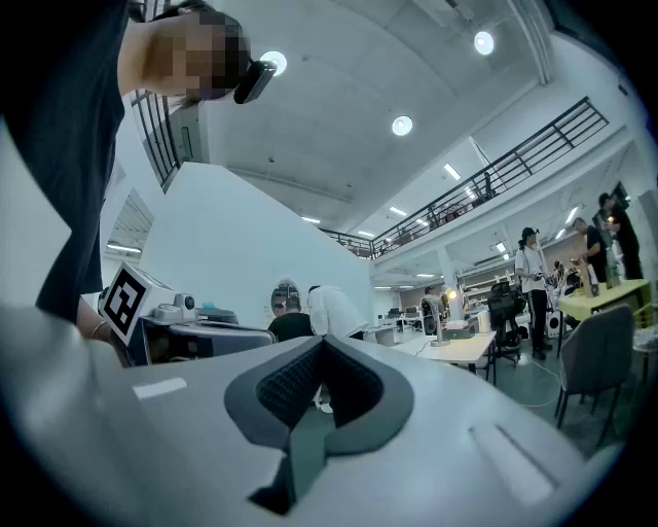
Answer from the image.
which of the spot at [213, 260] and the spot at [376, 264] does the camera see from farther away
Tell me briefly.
That would be the spot at [376, 264].
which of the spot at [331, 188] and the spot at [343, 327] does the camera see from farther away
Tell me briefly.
That would be the spot at [331, 188].
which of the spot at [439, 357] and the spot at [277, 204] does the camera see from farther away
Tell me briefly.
That would be the spot at [277, 204].
